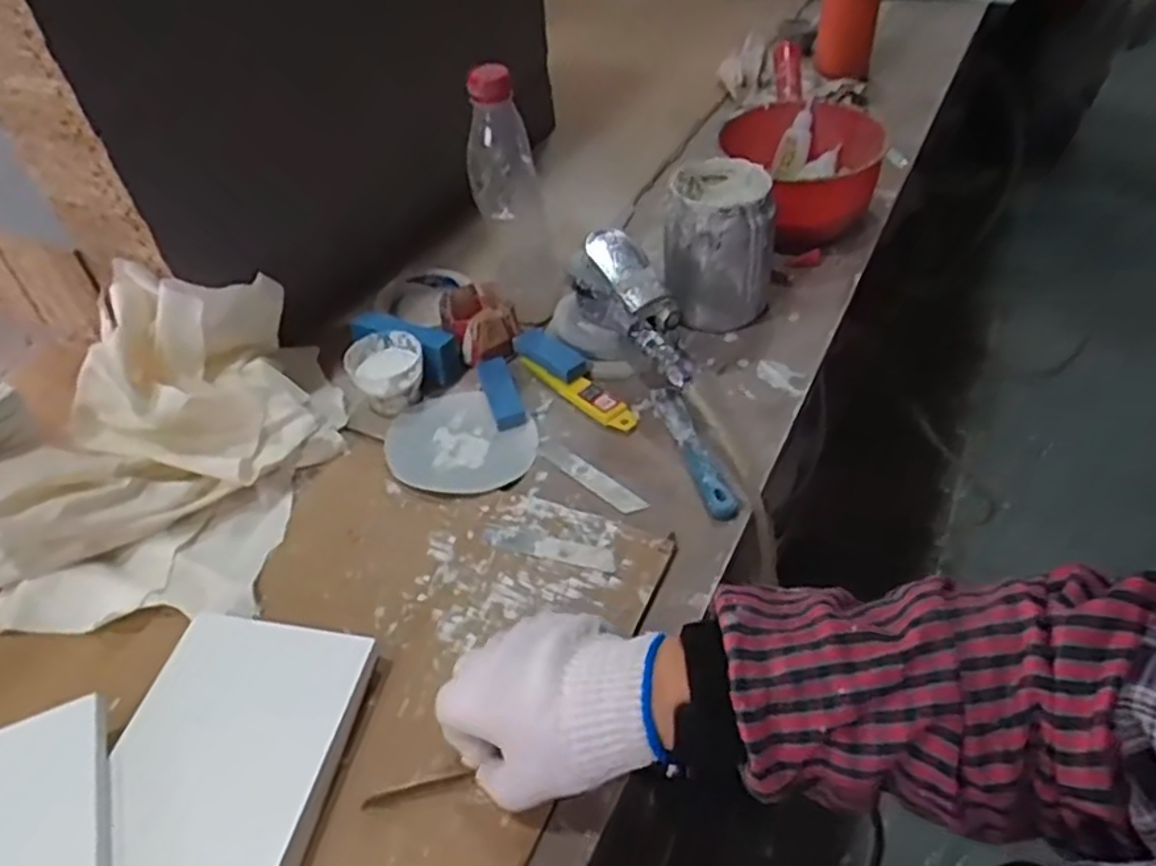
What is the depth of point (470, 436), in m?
0.61
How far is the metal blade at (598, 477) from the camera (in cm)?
59.0
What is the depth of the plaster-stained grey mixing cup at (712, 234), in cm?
68.5
